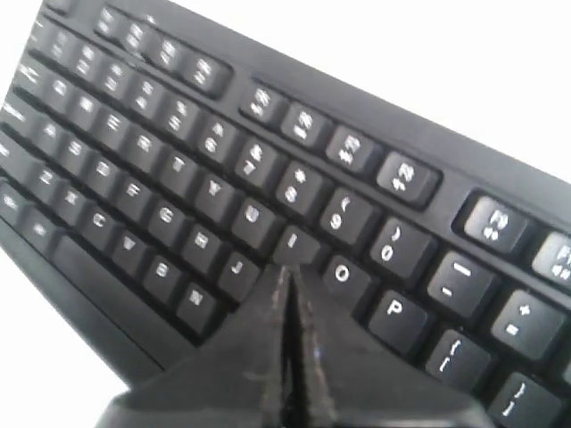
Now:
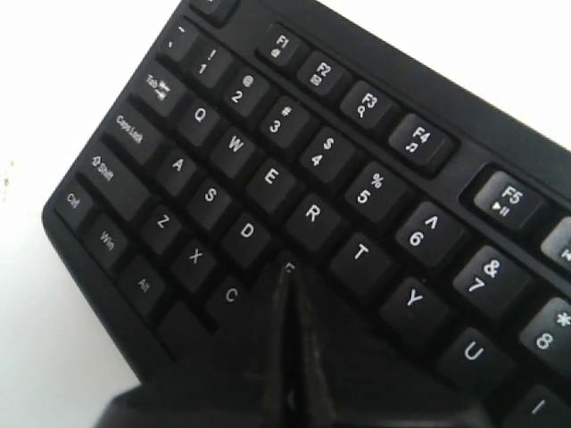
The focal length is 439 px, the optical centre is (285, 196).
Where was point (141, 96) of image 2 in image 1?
[20, 84]
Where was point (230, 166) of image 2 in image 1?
[87, 122]
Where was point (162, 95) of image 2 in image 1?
[34, 80]
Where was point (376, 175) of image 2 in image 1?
[183, 102]
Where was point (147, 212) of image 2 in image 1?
[36, 173]
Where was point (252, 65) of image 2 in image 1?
[94, 41]
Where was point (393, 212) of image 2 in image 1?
[197, 127]
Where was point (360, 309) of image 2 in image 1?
[186, 204]
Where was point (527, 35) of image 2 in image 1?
out of view
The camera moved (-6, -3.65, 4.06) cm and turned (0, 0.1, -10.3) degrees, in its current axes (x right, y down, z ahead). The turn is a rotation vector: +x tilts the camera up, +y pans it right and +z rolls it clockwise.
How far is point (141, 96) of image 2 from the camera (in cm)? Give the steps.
In image 1: (20, 84)
Lens distortion: small
Without the rotation = (20, 84) rotated by (0, -0.1, 10.3) degrees = (43, 38)
Disparity in x = 43 − 141 = -98 px
Pixels from centre = 43 − 285 = -242 px
Depth = (focal length × move right − pixels from centre × move ahead) ÷ disparity = (439 × (-6) − (-242) × 4.06) ÷ (-98) = (-2634 − (-982.52)) ÷ (-98) = -1651.48 ÷ (-98) = 16.9 cm
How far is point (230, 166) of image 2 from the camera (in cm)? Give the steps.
In image 1: (87, 122)
Lens distortion: small
Without the rotation = (87, 122) rotated by (0, -0.1, 10.3) degrees = (103, 88)
Disparity in x = 103 − 230 = -127 px
Pixels from centre = 103 − 285 = -182 px
Depth = (focal length × move right − pixels from centre × move ahead) ÷ disparity = (439 × (-6) − (-182) × 4.06) ÷ (-127) = (-2634 − (-738.92)) ÷ (-127) = -1895.08 ÷ (-127) = 14.9 cm
